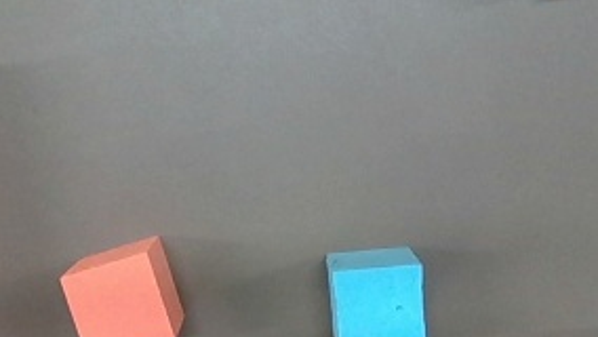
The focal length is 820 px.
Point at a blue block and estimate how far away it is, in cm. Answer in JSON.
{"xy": [375, 283], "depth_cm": 52.1}
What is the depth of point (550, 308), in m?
0.591
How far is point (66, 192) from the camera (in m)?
0.574
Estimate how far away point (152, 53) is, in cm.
55.8
